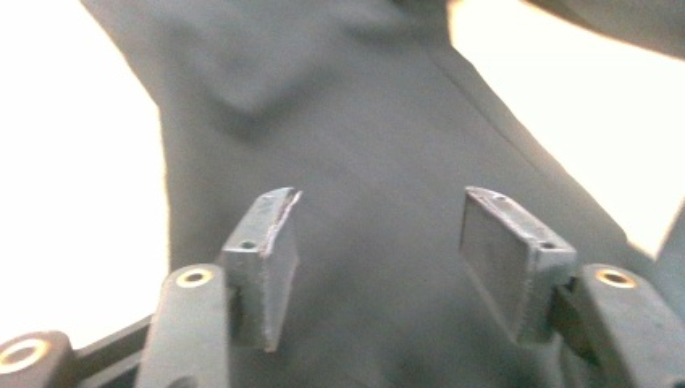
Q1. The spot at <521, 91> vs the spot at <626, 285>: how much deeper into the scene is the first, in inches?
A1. about 7.1 in

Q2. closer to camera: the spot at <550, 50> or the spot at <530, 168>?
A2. the spot at <530, 168>

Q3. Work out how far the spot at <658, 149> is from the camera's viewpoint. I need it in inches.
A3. about 9.2 in

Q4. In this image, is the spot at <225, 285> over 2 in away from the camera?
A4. yes

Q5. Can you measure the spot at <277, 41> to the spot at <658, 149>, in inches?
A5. about 10.5 in

